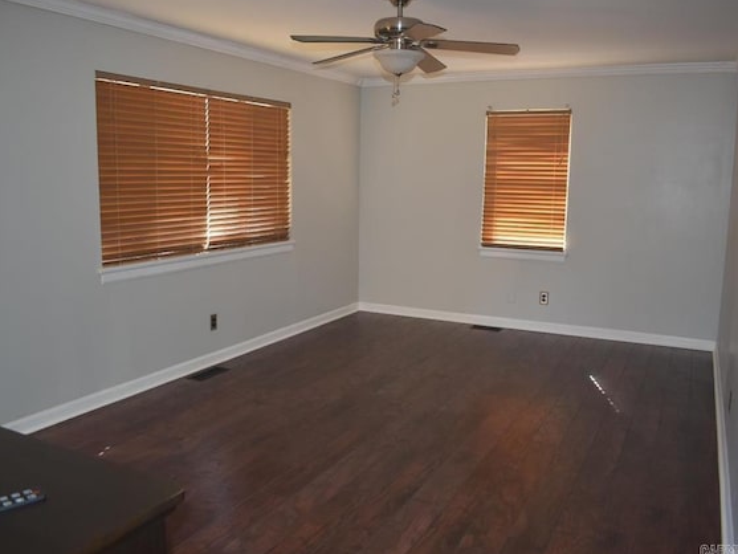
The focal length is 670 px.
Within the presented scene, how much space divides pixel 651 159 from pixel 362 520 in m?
4.14

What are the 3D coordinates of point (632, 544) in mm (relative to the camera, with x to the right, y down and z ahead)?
(1046, 1060, 2664)

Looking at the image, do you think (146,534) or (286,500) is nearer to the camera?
(146,534)

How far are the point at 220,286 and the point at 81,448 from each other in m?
1.78

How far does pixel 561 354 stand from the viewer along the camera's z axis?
5417 mm

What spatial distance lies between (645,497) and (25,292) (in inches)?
128

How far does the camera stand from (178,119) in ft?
14.6

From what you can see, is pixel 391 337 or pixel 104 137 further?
pixel 391 337

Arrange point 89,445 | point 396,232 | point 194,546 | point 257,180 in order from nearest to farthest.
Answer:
point 194,546
point 89,445
point 257,180
point 396,232

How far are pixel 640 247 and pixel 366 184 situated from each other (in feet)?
8.63

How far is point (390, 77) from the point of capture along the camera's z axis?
601 centimetres

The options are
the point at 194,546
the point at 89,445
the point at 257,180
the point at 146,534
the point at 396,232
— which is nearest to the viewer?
the point at 146,534

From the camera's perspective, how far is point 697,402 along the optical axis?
4.33m

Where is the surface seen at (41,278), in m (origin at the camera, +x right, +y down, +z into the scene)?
(-1.78, 0.01, 3.60)

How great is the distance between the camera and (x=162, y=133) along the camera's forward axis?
14.2 feet

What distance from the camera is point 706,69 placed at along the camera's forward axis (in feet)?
17.3

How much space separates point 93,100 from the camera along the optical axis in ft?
12.5

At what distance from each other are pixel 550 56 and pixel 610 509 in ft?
11.5

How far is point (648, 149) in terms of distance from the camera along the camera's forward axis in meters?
5.56

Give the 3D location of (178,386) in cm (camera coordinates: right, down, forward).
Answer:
(-128, 73, 444)

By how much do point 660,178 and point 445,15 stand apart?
272 cm

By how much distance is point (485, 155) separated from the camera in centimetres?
616

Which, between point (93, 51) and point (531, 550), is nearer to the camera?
point (531, 550)
